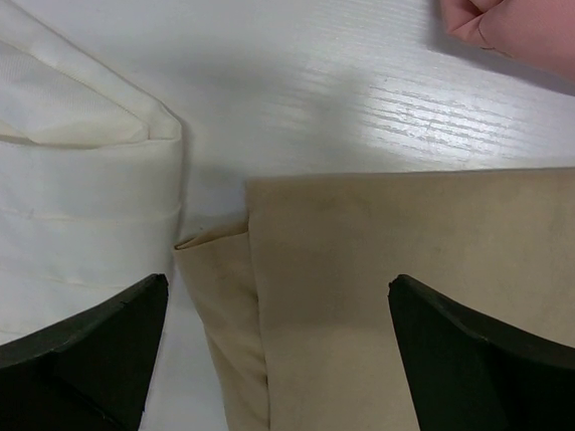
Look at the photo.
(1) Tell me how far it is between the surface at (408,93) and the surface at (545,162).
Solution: 0.077 meters
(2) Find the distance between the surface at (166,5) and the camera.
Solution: 0.201 meters
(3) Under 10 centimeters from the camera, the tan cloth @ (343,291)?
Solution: no
